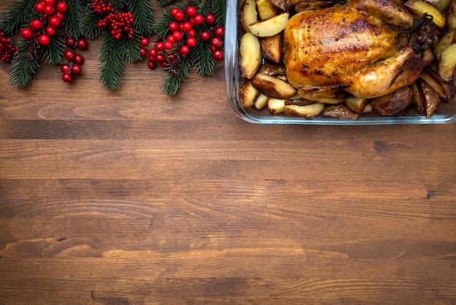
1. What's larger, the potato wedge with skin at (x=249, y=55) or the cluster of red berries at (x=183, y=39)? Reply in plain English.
Going by longest dimension, the larger of the potato wedge with skin at (x=249, y=55) and the cluster of red berries at (x=183, y=39) is the cluster of red berries.
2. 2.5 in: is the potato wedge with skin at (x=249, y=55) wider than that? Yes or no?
No.
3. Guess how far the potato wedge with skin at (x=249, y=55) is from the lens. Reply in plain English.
Relative to the camera, the potato wedge with skin at (x=249, y=55) sits at a depth of 36.7 in.
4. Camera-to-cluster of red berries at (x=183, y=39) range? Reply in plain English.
Relative to the camera, the cluster of red berries at (x=183, y=39) sits at a depth of 38.8 in.
